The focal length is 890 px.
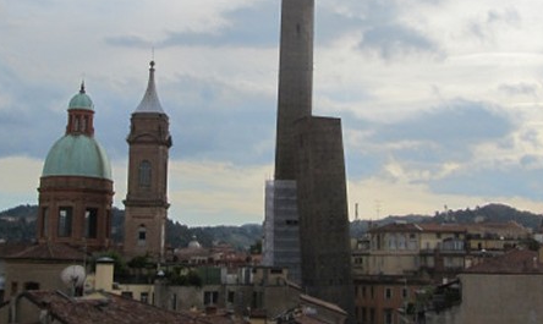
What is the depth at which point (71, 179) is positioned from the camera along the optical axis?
2863 inches

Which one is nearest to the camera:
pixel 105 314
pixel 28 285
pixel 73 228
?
pixel 105 314

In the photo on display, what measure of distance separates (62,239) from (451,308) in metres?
42.7

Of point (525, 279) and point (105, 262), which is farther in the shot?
point (105, 262)

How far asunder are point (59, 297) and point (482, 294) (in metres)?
18.3

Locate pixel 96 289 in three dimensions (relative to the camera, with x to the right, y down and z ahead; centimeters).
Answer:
(-818, 591, 4160)

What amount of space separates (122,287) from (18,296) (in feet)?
86.4

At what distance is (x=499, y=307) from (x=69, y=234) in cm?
4419

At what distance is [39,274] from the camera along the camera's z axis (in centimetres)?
4936

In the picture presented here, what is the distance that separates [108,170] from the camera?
7558cm

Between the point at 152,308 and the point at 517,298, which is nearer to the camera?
the point at 152,308

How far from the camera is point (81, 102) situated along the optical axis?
76.3 m

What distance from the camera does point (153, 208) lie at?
7609 centimetres

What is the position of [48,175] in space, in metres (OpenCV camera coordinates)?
(-18.47, 1.11, 73.37)

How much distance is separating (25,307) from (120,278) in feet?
99.9

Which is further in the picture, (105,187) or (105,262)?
(105,187)

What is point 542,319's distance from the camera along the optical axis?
37.0 metres

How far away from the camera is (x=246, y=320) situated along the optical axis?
149ft

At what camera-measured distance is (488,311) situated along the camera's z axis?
37.5 metres

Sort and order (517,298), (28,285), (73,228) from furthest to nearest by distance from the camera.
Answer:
(73,228) > (28,285) > (517,298)

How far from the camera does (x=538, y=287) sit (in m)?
37.2

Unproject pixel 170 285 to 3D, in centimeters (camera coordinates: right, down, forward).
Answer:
(-637, 778, 5638)

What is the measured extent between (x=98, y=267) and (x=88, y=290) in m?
9.61
